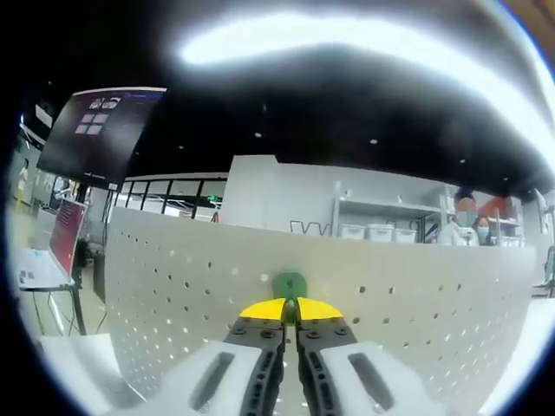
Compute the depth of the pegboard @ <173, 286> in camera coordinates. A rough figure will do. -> 6 inches
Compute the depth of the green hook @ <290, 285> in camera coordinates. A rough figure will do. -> 5 inches
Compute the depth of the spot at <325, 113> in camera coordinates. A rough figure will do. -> 76 inches
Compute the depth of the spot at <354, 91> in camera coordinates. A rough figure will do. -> 61 inches
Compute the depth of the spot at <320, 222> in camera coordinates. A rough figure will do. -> 103 inches
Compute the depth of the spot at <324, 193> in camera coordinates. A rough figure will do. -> 107 inches
